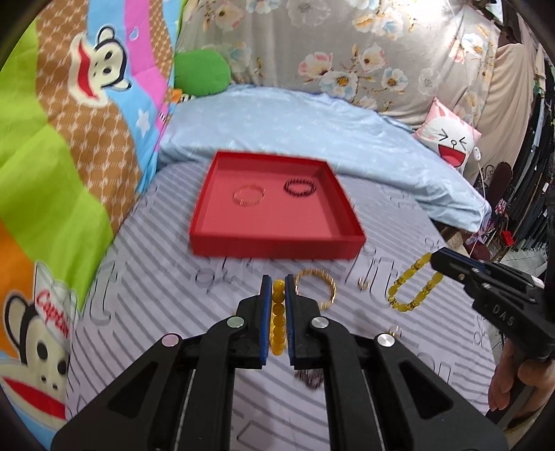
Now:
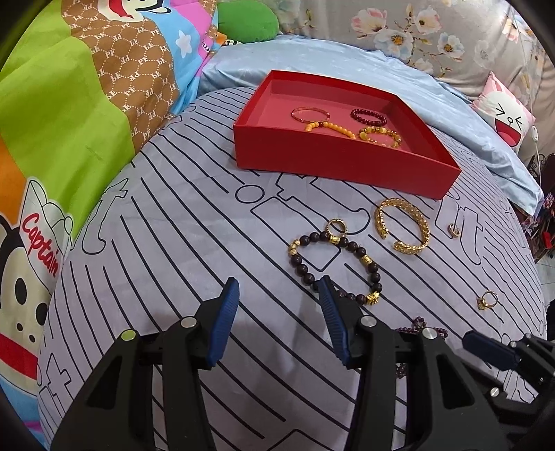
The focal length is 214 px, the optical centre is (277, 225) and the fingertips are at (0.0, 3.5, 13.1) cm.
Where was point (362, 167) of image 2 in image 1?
[284, 248]
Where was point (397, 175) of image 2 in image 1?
[312, 250]
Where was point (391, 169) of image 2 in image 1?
[307, 248]
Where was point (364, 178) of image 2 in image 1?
[287, 255]
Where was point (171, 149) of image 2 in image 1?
[143, 235]
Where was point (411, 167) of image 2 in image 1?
[322, 245]
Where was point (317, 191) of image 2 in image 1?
[251, 270]
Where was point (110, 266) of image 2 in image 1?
[118, 332]
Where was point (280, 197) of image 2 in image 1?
[226, 277]
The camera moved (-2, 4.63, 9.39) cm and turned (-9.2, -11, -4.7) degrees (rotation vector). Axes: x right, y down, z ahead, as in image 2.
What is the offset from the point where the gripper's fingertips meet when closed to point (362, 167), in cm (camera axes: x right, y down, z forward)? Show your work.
In image 1: (284, 248)
Lens distortion: too large to triangulate
Depth ~ 18.8 cm
Right of the camera ~ 8.1 cm
Down from the camera ~ -5.6 cm
From the fingertips = (right, down, depth) - fingertips = (8.1, -5.6, 18.8) - (0.0, 3.5, 13.1) = (8.1, -9.1, 5.7) cm
Between the fingers? no
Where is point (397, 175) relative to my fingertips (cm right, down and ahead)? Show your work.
In image 1: (312, 250)
Lens distortion: too large to triangulate
Depth ~ 18.9 cm
Right of the camera ~ 12.3 cm
Down from the camera ~ -5.1 cm
From the fingertips = (right, down, depth) - fingertips = (12.3, -5.1, 18.9) - (0.0, 3.5, 13.1) = (12.3, -8.6, 5.8) cm
Between the fingers? no
